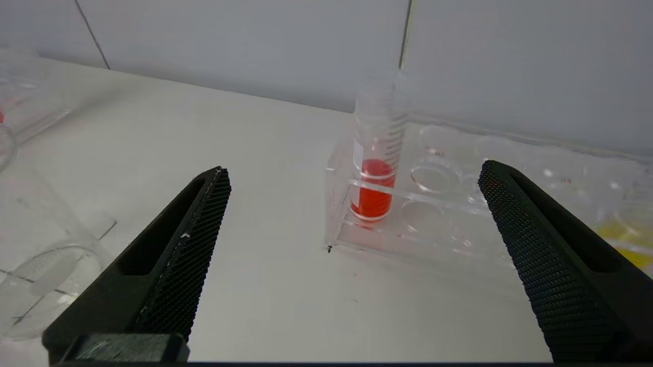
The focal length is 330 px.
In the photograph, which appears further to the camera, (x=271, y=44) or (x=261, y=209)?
(x=271, y=44)

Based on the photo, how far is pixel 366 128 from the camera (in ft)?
0.572

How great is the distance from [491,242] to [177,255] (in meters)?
0.215

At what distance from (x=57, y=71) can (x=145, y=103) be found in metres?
0.171

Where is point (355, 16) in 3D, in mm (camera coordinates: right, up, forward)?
(25, 162, 312)

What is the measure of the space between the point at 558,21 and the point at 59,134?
0.477 metres

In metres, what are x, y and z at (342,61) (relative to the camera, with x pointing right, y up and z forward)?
(0.014, 0.132, 0.347)

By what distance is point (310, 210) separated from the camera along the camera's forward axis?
0.867 ft

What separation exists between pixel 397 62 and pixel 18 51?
0.550 meters

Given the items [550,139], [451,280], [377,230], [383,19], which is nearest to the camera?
[451,280]

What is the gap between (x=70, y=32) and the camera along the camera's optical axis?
1.426 ft

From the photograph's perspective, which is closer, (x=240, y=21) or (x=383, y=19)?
(x=383, y=19)

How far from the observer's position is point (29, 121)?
33.7 cm

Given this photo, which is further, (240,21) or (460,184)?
(240,21)

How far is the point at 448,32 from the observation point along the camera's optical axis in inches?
11.73

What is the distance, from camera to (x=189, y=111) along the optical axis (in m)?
0.367

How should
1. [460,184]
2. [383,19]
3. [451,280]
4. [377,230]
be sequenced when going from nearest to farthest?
[451,280] → [377,230] → [460,184] → [383,19]

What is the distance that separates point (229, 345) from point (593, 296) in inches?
7.05

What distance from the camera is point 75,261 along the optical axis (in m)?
0.195

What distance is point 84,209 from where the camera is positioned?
0.873 ft

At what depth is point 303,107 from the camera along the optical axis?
0.372 metres

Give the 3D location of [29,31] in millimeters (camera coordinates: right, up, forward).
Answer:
(-412, 215, 455)

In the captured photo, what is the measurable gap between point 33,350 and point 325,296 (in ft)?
0.556
